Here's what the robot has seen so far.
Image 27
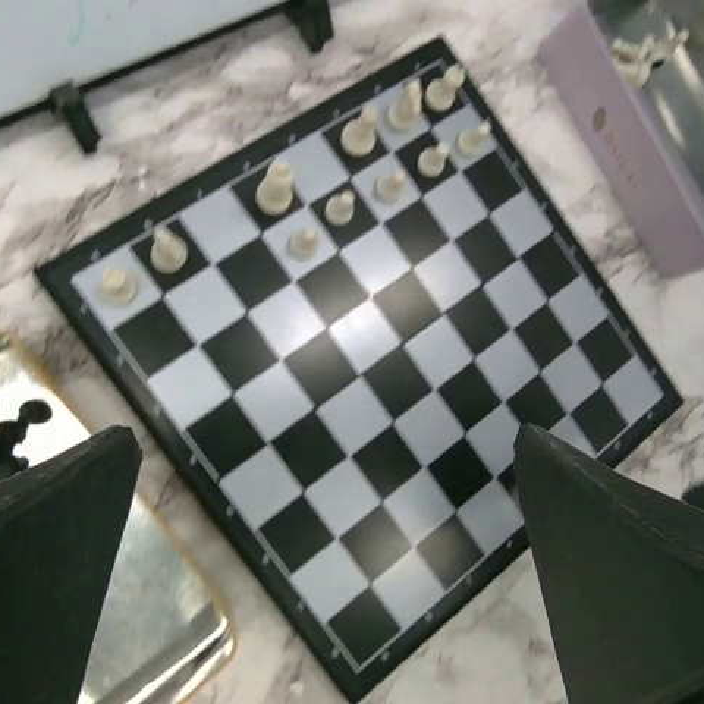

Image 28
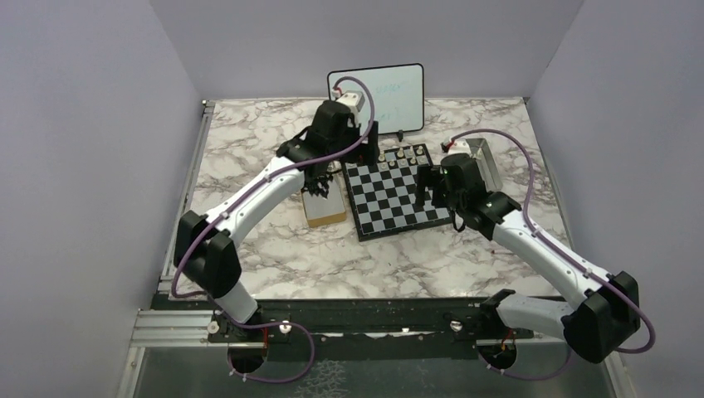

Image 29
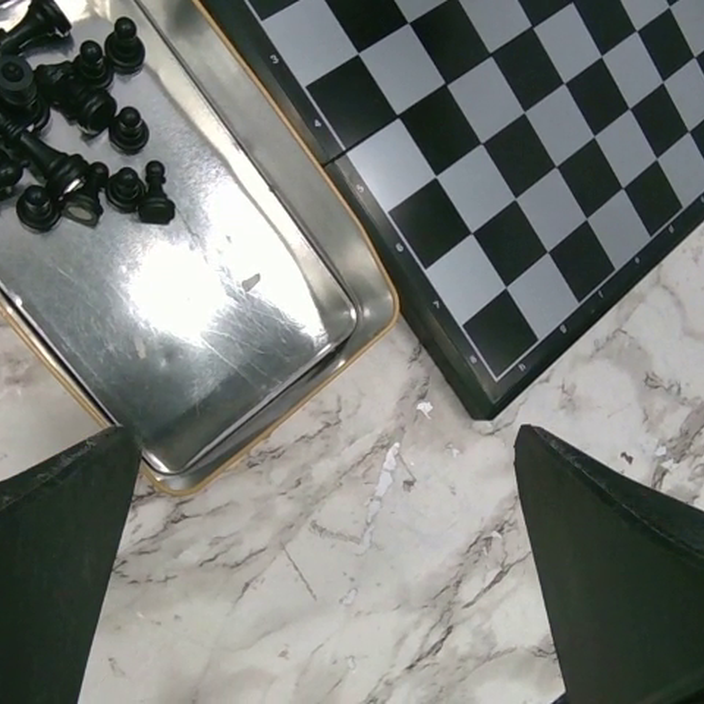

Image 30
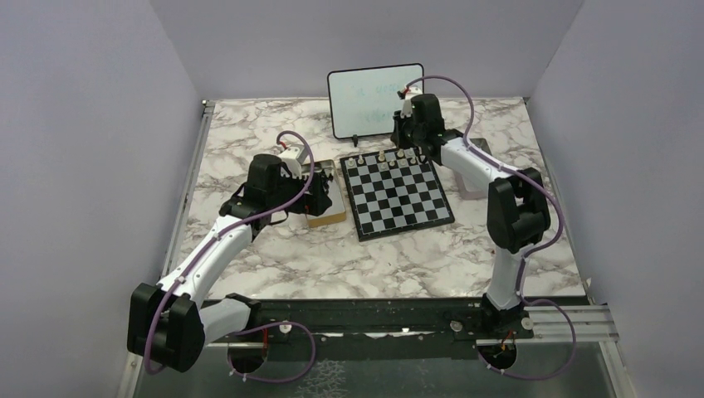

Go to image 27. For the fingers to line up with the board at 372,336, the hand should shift 1.8 cm right.
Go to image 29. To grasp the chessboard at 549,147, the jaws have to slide right.
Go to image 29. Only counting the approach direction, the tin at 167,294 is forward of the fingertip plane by 11.1 cm.
